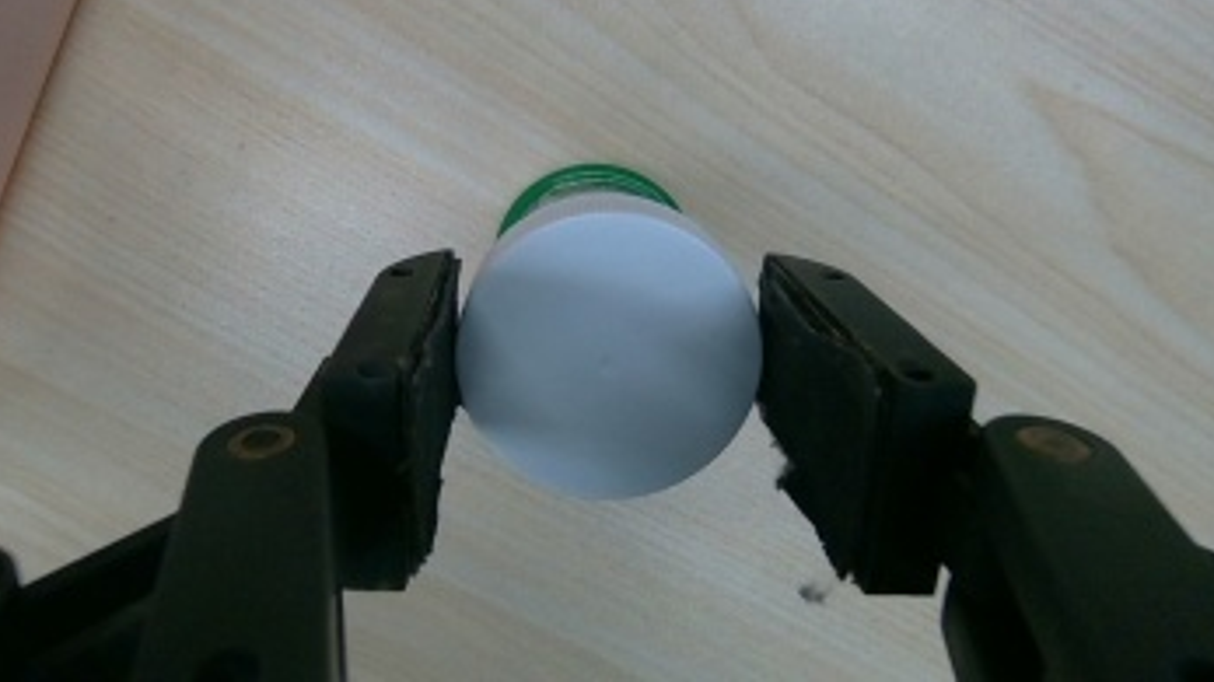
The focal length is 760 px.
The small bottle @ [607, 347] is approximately 3.7cm in width.
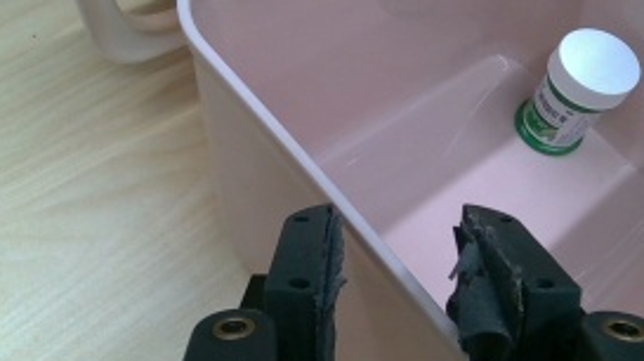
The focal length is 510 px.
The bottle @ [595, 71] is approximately 3.4cm in width.
